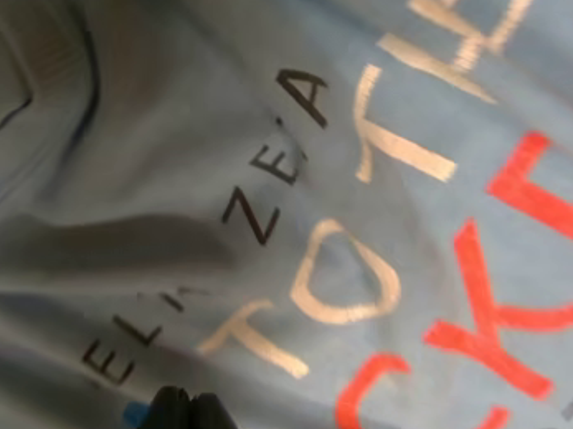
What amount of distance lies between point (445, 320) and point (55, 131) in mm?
123

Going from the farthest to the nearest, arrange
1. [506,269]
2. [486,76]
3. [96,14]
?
[506,269]
[486,76]
[96,14]

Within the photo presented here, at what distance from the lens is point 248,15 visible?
0.124 meters

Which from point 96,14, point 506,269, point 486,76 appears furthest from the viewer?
point 506,269

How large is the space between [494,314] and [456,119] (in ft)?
0.203

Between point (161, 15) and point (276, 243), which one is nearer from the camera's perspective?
point (161, 15)

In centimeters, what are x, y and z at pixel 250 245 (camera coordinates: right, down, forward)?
(-1.1, 0.9, 15.0)

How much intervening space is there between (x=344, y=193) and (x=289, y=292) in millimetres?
33

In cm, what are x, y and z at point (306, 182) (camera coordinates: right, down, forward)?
(0.4, -0.8, 14.5)

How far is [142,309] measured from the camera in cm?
15.6

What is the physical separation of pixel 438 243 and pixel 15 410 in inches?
5.71

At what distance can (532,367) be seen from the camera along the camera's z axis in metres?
0.178

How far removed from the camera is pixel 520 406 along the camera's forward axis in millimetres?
185

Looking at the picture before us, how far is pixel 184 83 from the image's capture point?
0.423ft

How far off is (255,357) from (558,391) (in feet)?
0.316

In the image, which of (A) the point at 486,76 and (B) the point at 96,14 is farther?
(A) the point at 486,76

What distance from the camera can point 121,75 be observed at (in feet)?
0.404

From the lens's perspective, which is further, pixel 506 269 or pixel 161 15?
pixel 506 269

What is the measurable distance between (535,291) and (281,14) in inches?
4.20

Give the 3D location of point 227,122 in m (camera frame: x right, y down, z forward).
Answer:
(-0.015, -0.023, 0.135)

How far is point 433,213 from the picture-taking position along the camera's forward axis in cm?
15.3

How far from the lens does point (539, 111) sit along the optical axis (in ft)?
0.473

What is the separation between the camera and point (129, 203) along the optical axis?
140 mm
